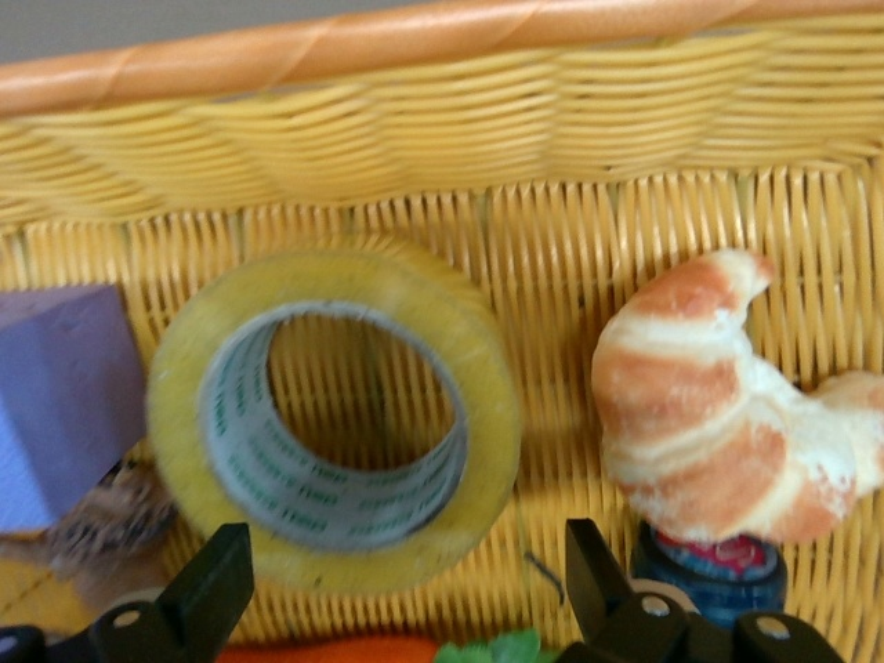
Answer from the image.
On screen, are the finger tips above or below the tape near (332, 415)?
below
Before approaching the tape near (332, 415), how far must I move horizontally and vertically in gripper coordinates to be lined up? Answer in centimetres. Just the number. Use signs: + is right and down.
[-3.2, -2.3]
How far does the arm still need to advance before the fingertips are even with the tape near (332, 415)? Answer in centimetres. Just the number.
4.6
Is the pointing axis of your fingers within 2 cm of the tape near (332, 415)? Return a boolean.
false
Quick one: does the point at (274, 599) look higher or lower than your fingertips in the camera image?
lower
